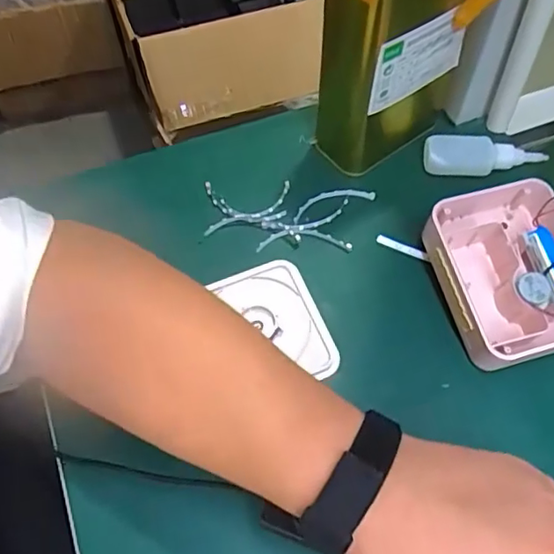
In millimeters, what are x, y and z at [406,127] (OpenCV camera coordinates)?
(121, -139, 519)

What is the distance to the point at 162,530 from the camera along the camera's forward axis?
38.0cm

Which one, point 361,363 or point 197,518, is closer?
point 197,518

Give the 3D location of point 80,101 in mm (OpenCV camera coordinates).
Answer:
(-520, -468, 1530)

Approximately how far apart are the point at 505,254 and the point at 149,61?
993 mm

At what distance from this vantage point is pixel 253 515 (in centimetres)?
37.3

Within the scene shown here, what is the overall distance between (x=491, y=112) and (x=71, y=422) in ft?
1.40

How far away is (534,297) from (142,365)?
275 mm

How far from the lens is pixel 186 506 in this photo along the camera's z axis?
0.38 m

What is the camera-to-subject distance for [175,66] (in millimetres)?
1220

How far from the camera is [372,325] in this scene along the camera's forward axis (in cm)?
45.8

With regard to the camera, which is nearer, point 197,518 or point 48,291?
point 48,291

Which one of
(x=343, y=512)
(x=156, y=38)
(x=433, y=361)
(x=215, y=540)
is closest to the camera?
(x=343, y=512)

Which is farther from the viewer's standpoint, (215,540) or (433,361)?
(433,361)

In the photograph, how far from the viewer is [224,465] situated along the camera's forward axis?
0.30m

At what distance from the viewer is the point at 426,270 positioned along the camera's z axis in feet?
1.50

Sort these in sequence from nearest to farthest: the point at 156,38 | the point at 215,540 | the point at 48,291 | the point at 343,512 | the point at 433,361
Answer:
1. the point at 343,512
2. the point at 48,291
3. the point at 215,540
4. the point at 433,361
5. the point at 156,38

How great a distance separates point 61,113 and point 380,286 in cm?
136.8

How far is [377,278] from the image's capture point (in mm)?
465

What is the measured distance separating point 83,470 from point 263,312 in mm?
161

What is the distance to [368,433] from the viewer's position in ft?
0.94

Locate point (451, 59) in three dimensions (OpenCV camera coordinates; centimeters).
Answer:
(14.2, -17.7, 45.3)

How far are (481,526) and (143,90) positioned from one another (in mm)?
1212
